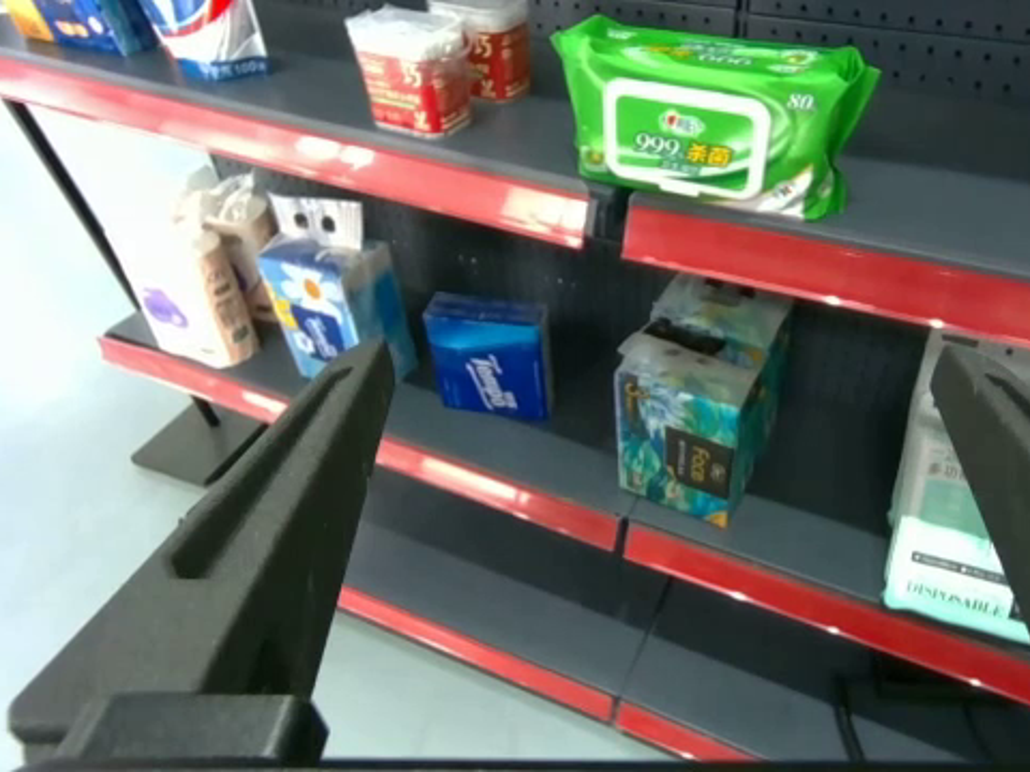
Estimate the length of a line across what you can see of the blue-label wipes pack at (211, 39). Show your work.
Physical size ≈ 9.9 cm
Opposite edges: (162, 39), (262, 39)
Size in the image = 262 − 162 = 100 px
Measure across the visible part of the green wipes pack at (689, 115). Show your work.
Physical size ≈ 18.6 cm
Opposite edges: (572, 100), (848, 136)
Size in the image = √((848 − 572)² + (136 − 100)²) = 278 px
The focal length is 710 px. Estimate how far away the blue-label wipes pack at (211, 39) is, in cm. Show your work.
Distance = focal length × physical size / size in the image = 710 × 9.9 / 100 = 70.3 cm
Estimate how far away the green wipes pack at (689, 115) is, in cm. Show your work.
Distance = focal length × physical size / size in the image = 710 × 18.6 / 278 = 47.5 cm
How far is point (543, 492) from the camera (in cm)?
80.3
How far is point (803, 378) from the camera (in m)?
0.92
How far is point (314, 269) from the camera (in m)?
0.79
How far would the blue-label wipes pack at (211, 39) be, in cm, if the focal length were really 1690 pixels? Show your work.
Distance = focal length × physical size / size in the image = 1690 × 9.9 / 100 = 167.3 cm
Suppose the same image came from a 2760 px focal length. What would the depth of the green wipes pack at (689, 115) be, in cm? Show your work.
Distance = focal length × physical size / size in the image = 2760 × 18.6 / 278 = 184.7 cm
